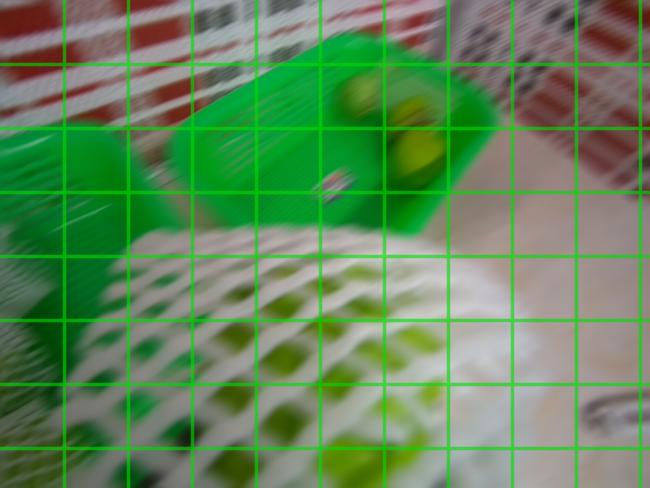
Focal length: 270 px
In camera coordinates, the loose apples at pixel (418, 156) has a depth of 14 inches.
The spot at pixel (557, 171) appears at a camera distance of 19 inches.
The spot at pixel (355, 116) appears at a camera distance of 18 inches.
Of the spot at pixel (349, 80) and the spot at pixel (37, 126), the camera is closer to the spot at pixel (37, 126).
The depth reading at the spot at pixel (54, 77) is 11 inches.
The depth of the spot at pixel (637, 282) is 15 inches.
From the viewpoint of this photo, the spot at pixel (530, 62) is 21 inches away.
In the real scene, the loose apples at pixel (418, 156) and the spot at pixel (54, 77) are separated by 16 inches, point to point.
